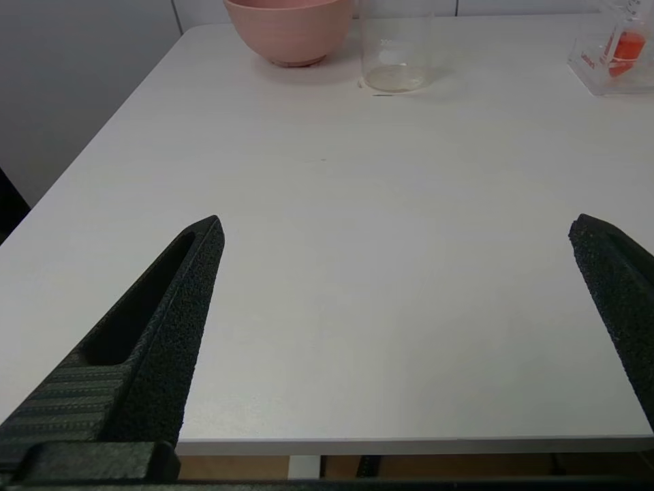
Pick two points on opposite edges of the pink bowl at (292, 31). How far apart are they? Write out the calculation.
Physical size ≈ 11.8 cm
Edges: (238, 33), (347, 33)
Apparent size = 347 - 238 = 109 px
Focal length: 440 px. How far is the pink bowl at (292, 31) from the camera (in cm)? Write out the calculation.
Depth = focal length · physical size / apparent size = 440 · 11.8 / 109 = 47.6 cm
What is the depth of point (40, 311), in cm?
26.7
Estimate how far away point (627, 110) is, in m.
0.41
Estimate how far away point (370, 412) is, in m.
0.21
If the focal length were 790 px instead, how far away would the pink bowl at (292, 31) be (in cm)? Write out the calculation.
Depth = focal length · physical size / apparent size = 790 · 11.8 / 109 = 85.5 cm
